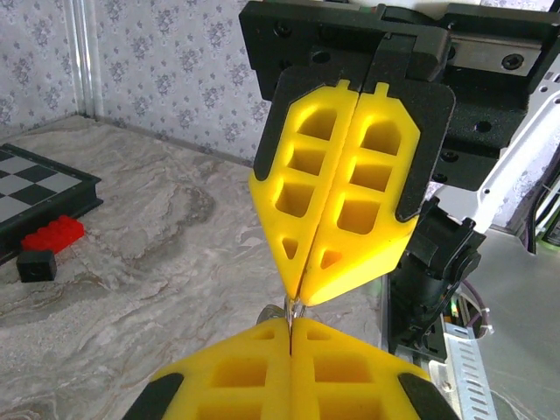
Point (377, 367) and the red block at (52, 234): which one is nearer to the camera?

The closer one is point (377, 367).

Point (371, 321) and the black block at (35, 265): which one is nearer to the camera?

The closer one is the black block at (35, 265).

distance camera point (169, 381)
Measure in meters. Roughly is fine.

The camera is 0.06 meters from point (169, 381).

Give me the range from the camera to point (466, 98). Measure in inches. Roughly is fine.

I'd say 5 inches.

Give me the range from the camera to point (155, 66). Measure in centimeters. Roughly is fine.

Somewhere near 76 centimeters.

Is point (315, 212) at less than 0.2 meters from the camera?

Yep.

